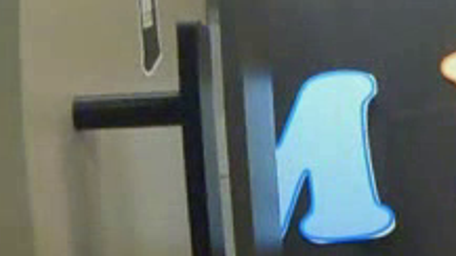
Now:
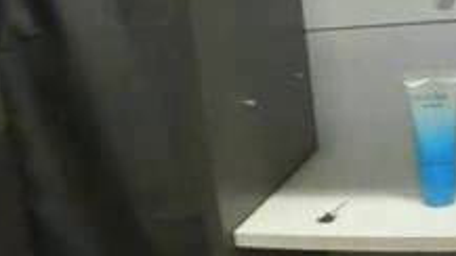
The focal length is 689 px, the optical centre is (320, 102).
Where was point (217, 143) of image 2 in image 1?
out of view
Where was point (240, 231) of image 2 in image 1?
out of view
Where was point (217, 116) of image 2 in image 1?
out of view
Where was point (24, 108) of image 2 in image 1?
out of view
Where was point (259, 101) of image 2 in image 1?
out of view
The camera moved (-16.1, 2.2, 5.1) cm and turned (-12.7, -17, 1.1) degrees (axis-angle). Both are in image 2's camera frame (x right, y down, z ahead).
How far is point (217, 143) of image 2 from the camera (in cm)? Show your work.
Same point in image 1: out of view, so can't triangulate
Depth by eye ≈ 55.4 cm
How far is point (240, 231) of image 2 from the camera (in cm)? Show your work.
Same point in image 1: out of view, so can't triangulate
Depth by eye ≈ 57.5 cm
